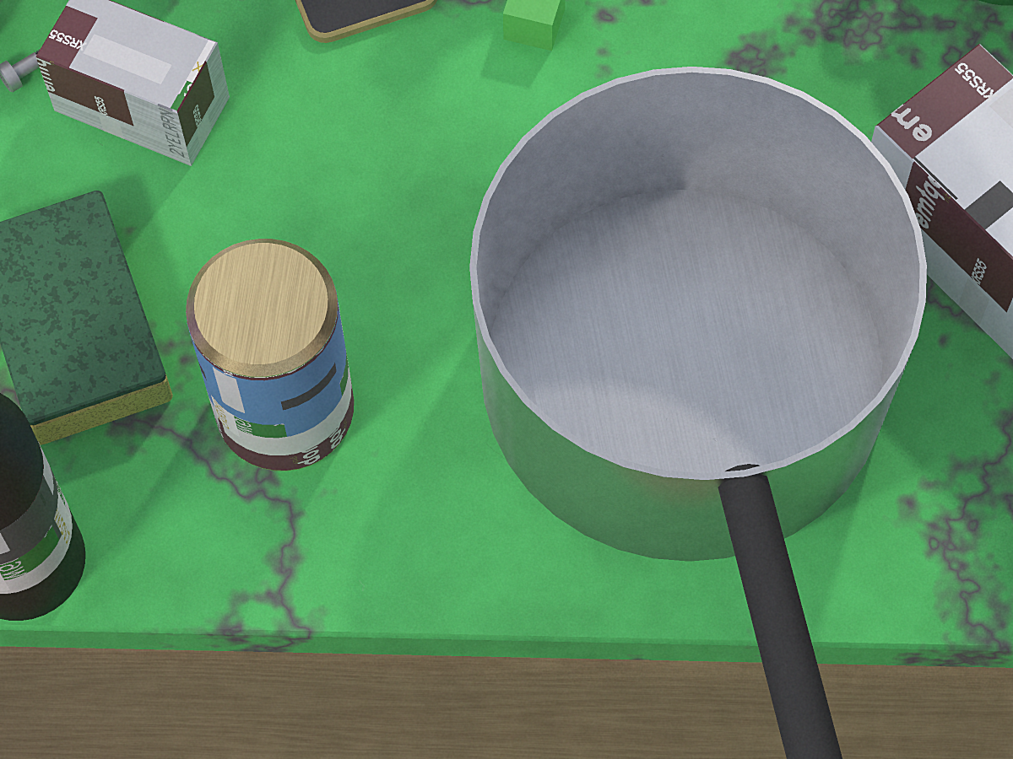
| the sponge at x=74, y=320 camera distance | 1.24 m |
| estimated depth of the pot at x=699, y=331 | 1.27 m |
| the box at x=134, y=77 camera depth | 1.26 m |
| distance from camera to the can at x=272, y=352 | 1.14 m |
